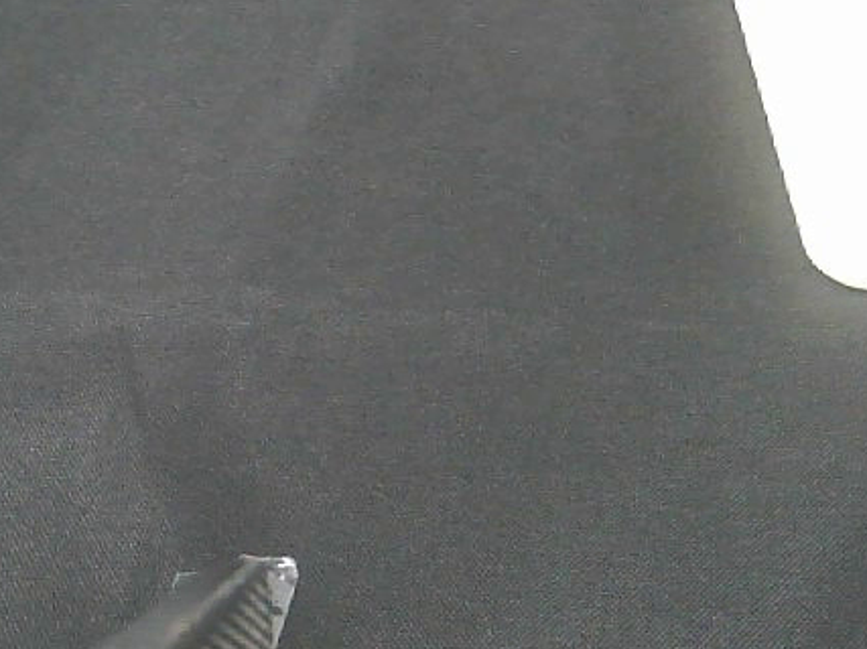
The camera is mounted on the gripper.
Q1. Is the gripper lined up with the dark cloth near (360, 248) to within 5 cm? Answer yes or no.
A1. no

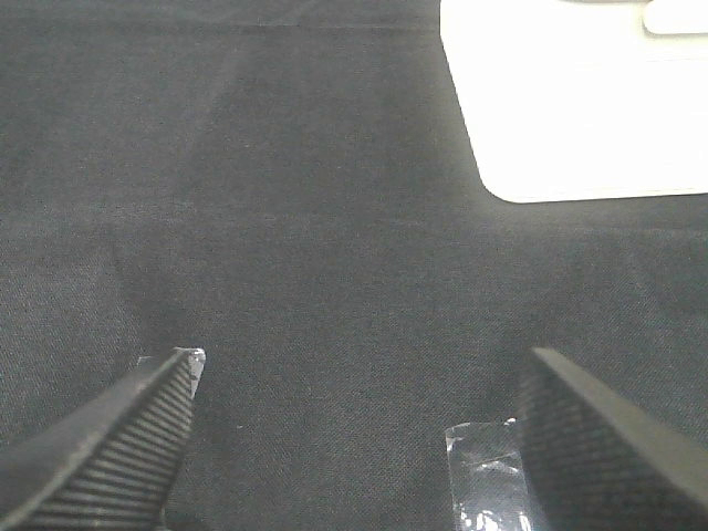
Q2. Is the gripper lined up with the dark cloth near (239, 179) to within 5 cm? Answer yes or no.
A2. no

